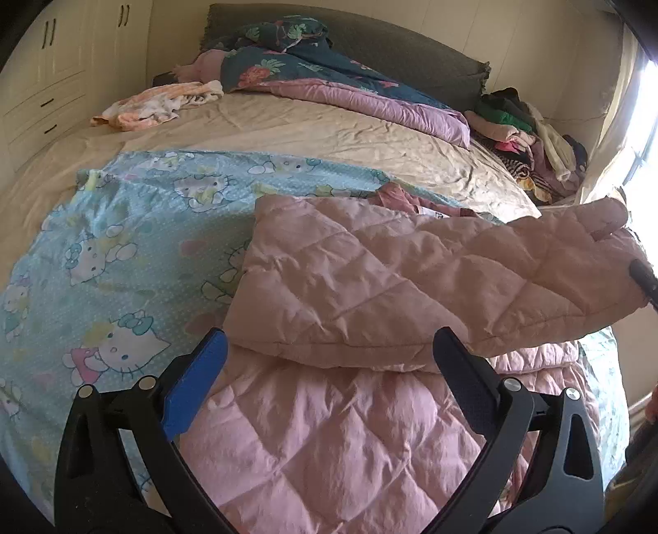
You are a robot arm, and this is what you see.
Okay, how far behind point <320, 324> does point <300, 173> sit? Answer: 25.7 centimeters
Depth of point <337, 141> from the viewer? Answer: 62.3 centimeters
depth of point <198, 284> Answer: 24.1 centimeters
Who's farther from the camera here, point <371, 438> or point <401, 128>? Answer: point <401, 128>
